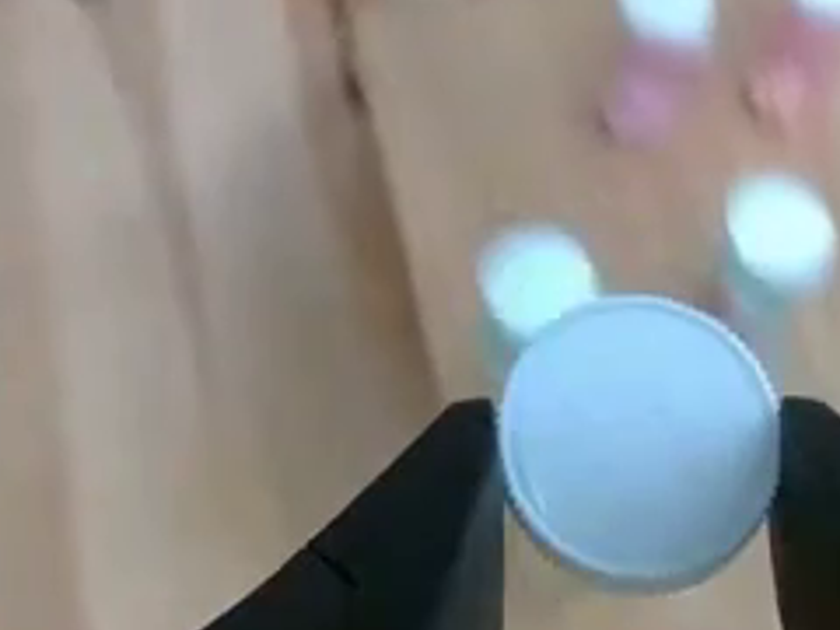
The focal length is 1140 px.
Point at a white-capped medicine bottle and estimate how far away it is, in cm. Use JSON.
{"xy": [635, 442], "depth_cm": 10.1}
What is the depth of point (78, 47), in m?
0.408
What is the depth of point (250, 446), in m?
0.346
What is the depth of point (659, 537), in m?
0.099
